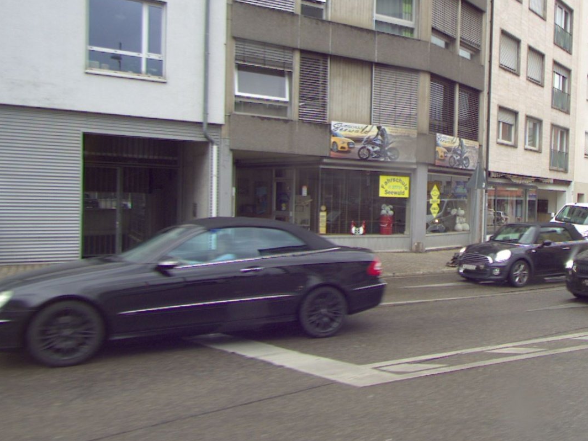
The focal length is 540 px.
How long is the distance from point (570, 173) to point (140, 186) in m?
21.3

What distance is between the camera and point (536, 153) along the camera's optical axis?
23647 millimetres

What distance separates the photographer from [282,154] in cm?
1738

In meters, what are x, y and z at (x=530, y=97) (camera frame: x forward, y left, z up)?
(22.80, -10.45, 5.23)

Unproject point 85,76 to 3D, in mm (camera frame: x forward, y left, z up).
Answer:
(13367, 4745, 3204)

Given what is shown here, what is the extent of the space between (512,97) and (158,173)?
14.5m

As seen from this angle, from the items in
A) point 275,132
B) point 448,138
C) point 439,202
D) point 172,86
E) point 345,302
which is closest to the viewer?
point 345,302

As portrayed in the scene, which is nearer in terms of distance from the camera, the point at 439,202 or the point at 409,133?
the point at 409,133

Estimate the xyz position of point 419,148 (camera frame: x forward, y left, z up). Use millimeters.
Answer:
(17051, -4026, 2235)

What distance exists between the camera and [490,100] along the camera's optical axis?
20.3 meters

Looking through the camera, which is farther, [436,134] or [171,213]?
[171,213]

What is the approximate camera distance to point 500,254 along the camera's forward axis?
11.8 m

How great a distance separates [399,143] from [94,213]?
9288 mm

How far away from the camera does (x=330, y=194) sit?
2622cm

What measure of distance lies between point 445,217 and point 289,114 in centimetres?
884

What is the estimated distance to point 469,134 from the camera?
1987 centimetres

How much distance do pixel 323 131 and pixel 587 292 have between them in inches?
339

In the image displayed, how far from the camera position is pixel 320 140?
15647mm

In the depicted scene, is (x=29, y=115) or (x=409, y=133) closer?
(x=29, y=115)

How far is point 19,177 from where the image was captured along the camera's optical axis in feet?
43.1

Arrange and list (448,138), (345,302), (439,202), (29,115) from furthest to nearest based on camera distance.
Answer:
(439,202)
(448,138)
(29,115)
(345,302)

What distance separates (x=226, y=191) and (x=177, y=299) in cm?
906

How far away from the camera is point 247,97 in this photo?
15173 millimetres
